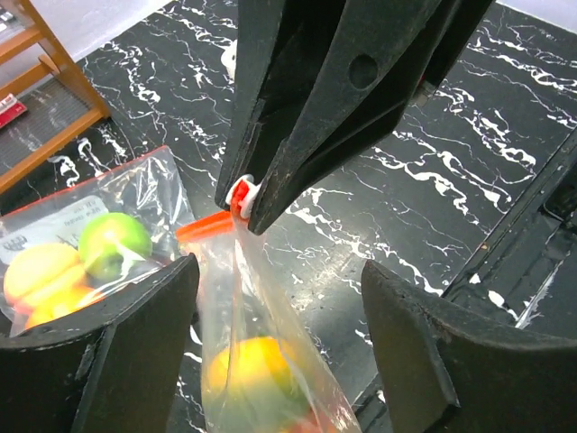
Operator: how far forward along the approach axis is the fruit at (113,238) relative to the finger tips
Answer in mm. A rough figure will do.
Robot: 144
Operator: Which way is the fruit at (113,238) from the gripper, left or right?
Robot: left
